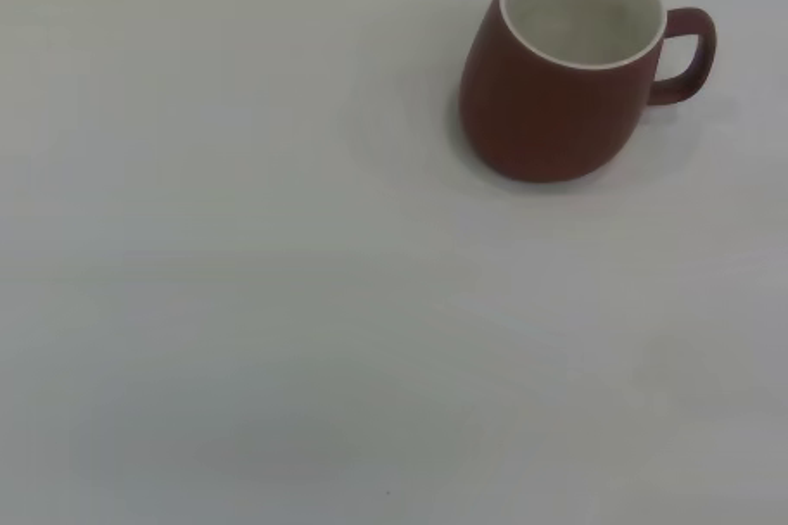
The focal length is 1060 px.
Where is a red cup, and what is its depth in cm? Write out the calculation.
Pixel: (559, 85)
Edges: (484, 19), (638, 115)
Apparent span = √((638 - 484)² + (115 - 19)²) = 181 px
Real span ≈ 8.9 cm
Depth = focal length · real span / apparent span = 1060 · 8.9 / 181 = 52.1 cm
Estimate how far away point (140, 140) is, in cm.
57.6
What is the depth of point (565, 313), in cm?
52.8
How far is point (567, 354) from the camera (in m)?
0.518
